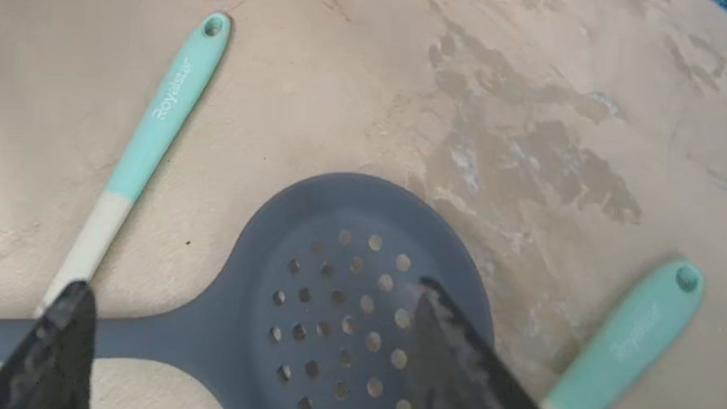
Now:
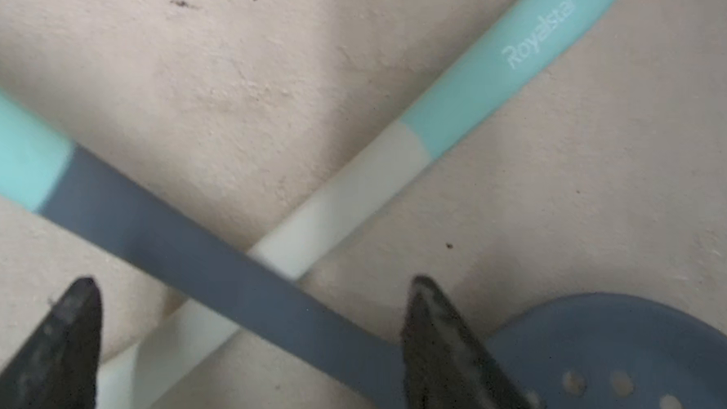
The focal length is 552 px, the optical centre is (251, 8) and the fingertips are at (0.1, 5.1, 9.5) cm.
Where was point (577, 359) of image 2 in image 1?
[300, 246]
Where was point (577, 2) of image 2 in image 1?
[192, 60]
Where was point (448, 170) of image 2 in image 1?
[166, 200]
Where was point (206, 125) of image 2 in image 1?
out of view
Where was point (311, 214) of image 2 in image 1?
[61, 276]
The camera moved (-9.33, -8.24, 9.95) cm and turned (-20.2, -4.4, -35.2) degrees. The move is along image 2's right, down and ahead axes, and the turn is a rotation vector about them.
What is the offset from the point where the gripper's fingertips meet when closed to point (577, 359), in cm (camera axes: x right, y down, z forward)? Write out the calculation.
Same point in image 1: (300, 246)
Lens distortion: small
Without the rotation = (300, 246) rotated by (20.2, 4.4, 35.2) degrees = (256, 47)
Shift in x = 256 - 577 = -321 px
Pixels from centre = 256 - 251 = 5 px
Depth = (focal length * move right - pixels from centre * move ahead) / shift = (552 * (-9.33) - 5 * 9.95) / (-321) = (-5150.16 - 49.75) / (-321) = -5199.91 / (-321) = 16.2 cm
Right of the camera ≈ 9.6 cm
Down from the camera ≈ 9.7 cm
Offset = (right, down, depth) - fingertips = (9.6, 9.7, 16.2) - (0.1, 5.1, 9.5) = (9.5, 4.6, 6.7) cm
Is that point where the fingertips would close? no
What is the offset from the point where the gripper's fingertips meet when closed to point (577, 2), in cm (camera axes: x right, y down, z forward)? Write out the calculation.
Same point in image 1: (192, 60)
Lens distortion: small
Without the rotation = (192, 60) rotated by (20.2, 4.4, 35.2) degrees = (271, -158)
Shift in x = 271 - 577 = -306 px
Pixels from centre = 271 - 251 = 20 px
Depth = (focal length * move right - pixels from centre * move ahead) / shift = (552 * (-9.33) - 20 * 9.95) / (-306) = (-5150.16 - 199) / (-306) = -5349.16 / (-306) = 17.5 cm
Right of the camera = (x - centre x) * depth / focal length = (577 - 251) * 17.5 / 552 = 10.3 cm
Down from the camera = (y - centre y) * depth / focal length = (2 - 8) * 17.5 / 552 = -0.2 cm
Offset = (right, down, depth) - fingertips = (10.3, -0.2, 17.5) - (0.1, 5.1, 9.5) = (10.2, -5.3, 8.0) cm
Is that point where the fingertips would close? no
